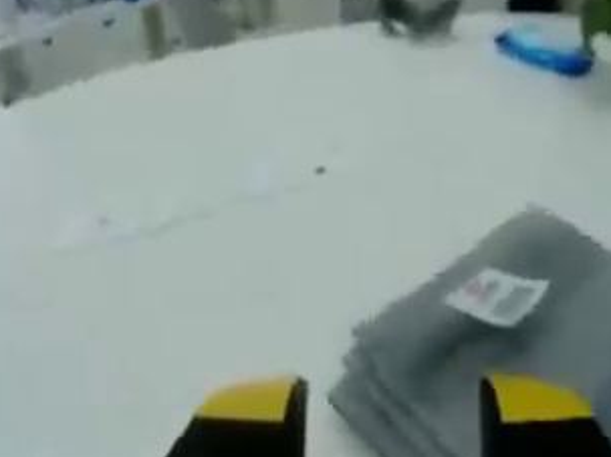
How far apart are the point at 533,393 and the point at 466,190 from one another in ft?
0.562

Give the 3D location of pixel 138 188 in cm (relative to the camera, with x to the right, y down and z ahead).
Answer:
(-13.7, -3.0, 32.9)

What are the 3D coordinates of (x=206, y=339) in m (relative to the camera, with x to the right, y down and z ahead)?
(-0.051, 0.055, 0.206)

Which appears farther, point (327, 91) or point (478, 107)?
point (327, 91)

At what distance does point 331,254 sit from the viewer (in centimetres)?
22.9

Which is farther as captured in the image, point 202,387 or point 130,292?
point 130,292

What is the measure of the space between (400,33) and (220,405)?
1.598 feet

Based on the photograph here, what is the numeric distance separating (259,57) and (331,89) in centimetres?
16.7

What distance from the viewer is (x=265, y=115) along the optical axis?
369 mm

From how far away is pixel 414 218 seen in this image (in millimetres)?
234

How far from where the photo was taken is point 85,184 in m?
0.359

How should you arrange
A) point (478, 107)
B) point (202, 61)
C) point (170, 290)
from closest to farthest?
point (170, 290) → point (478, 107) → point (202, 61)

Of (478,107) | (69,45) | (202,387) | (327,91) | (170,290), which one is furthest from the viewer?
(69,45)

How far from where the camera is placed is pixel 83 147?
42.5cm

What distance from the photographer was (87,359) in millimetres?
212

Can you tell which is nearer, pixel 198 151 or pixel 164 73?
pixel 198 151

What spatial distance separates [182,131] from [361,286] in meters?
0.258

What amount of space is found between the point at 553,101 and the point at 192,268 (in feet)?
0.974

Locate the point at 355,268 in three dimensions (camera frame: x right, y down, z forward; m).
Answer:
(0.025, 0.021, 0.218)

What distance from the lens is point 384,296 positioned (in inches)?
7.89

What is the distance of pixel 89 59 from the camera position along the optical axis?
1.948m

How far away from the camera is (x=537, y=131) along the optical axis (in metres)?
0.267
